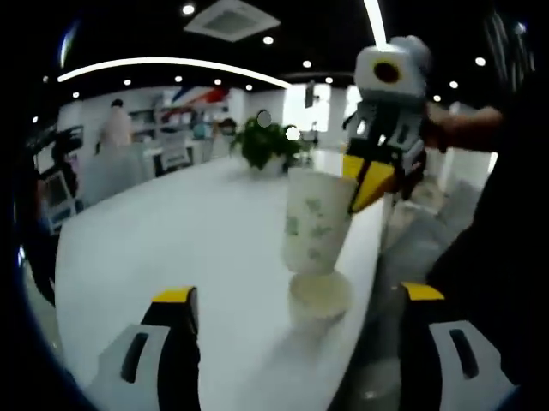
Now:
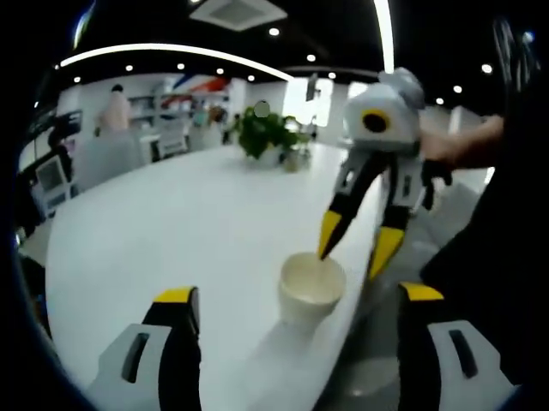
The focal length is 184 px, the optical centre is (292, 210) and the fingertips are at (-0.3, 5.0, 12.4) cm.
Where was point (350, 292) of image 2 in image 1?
[359, 298]
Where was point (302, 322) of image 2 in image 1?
[312, 328]
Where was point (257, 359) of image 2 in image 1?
[268, 365]
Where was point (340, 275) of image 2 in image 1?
[348, 284]
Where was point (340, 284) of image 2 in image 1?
[349, 291]
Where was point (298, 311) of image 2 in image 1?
[308, 318]
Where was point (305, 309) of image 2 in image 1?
[315, 316]
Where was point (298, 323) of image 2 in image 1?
[309, 329]
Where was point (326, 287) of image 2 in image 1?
[335, 295]
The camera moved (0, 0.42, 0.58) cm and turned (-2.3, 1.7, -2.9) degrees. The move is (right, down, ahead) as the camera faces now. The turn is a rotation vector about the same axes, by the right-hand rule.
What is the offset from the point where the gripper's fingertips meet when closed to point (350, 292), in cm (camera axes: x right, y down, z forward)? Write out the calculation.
Same point in image 1: (359, 298)
Lens distortion: too large to triangulate
Depth ~ 29.4 cm
Right of the camera ~ 10.3 cm
Down from the camera ~ 14.7 cm
From the fingertips = (right, down, depth) - fingertips = (10.3, 14.7, 29.4) - (-0.3, 5.0, 12.4) = (10.6, 9.7, 17.0) cm
Is that point where the fingertips would close? no
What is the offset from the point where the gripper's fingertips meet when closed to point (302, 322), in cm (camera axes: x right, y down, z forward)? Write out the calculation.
Same point in image 1: (312, 328)
Lens distortion: too large to triangulate
Depth ~ 17.5 cm
Right of the camera ~ 1.0 cm
Down from the camera ~ 12.4 cm
From the fingertips = (right, down, depth) - fingertips = (1.0, 12.4, 17.5) - (-0.3, 5.0, 12.4) = (1.3, 7.4, 5.1) cm
Is that point where the fingertips would close? no
